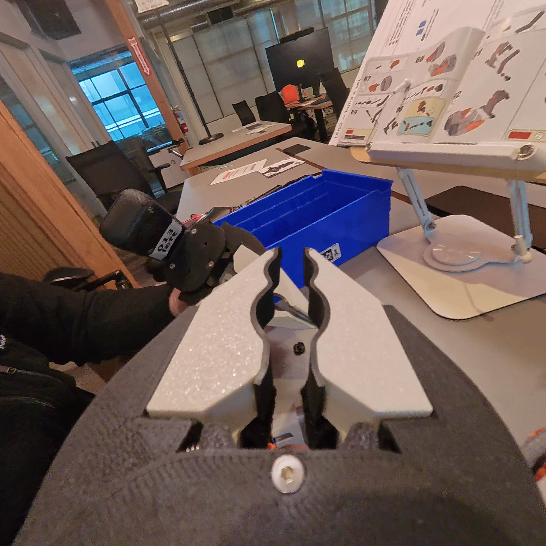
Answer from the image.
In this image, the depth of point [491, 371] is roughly 26.1 cm.
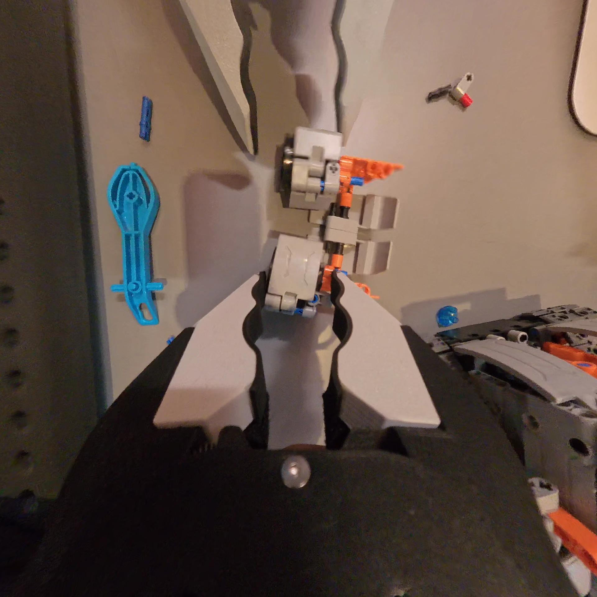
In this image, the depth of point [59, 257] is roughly 13.8 cm.
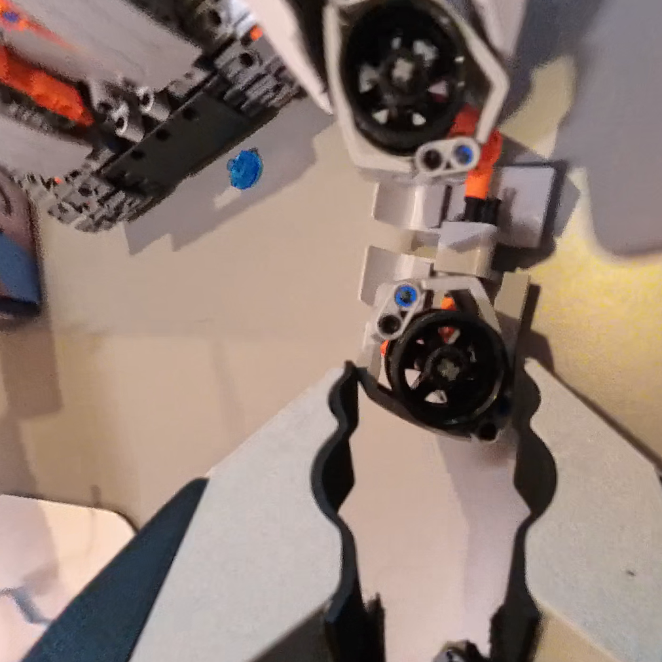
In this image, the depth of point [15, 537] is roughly 35.5 cm.
